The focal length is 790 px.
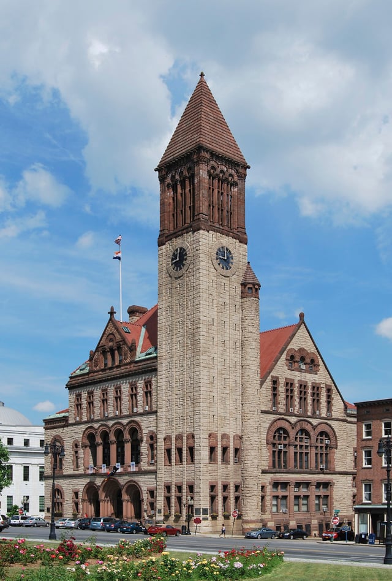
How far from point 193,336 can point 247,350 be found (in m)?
5.99

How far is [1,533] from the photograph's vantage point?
64.1 metres

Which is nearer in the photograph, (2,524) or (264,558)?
(264,558)

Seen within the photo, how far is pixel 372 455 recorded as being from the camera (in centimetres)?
7181

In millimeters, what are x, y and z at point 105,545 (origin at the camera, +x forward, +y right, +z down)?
(44469, -5065, 14268)

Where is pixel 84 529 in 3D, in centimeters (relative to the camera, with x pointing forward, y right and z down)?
(7688, -1083, 2318)

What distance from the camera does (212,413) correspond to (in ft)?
251

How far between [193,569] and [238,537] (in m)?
43.7

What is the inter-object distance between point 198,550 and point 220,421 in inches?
1247

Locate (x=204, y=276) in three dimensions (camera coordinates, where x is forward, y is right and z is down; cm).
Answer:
(7856, 82, -143)

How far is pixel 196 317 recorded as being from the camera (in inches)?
3059

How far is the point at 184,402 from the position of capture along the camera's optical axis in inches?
3046

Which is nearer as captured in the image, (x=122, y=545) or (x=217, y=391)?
(x=122, y=545)

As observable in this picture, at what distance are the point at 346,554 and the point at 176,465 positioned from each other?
104 ft

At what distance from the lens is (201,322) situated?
77.1m

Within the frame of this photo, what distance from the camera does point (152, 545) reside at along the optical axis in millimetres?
35812

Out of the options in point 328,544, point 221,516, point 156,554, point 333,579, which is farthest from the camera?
point 221,516

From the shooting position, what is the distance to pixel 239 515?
251 ft

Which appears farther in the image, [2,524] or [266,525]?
[266,525]

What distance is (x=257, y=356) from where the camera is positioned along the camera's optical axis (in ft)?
262

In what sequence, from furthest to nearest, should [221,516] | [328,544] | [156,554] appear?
[221,516] → [328,544] → [156,554]

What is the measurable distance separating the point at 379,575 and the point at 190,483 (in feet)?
144

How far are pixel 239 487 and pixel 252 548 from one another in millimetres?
26162
